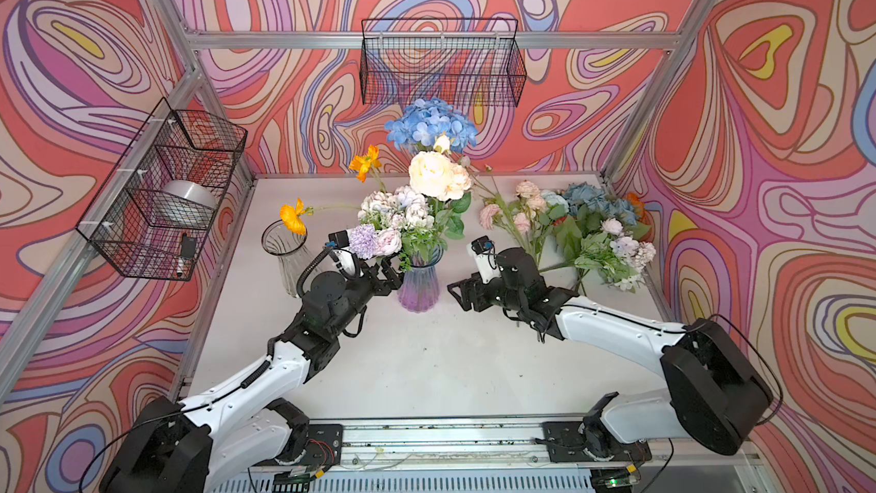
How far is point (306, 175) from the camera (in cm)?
127.2
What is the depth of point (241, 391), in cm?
48.4
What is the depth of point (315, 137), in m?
1.172
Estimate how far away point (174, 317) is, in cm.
88.6
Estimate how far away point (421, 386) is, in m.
0.823
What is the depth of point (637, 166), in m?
1.147
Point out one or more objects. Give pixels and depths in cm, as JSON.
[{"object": "teal white bouquet", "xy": [598, 232], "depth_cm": 98.0}, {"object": "white tape roll", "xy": [188, 190], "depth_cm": 75.6}, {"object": "small black device in basket", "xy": [189, 243], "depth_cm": 74.6}]
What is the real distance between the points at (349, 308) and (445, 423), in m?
0.340
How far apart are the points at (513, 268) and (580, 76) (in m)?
0.662
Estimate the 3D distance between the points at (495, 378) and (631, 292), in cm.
41.2
